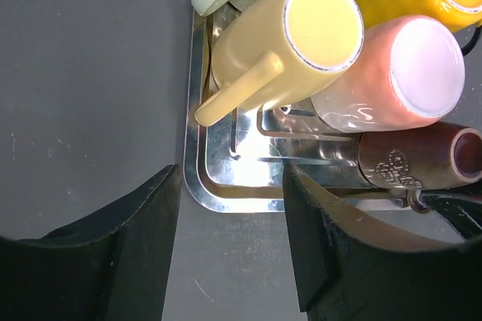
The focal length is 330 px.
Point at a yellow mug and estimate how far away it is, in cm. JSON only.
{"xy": [295, 41], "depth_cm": 18.0}
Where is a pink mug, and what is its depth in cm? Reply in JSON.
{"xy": [404, 82], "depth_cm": 22.0}
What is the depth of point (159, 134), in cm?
25.6
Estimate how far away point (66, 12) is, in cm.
23.9
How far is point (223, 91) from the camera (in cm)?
21.5
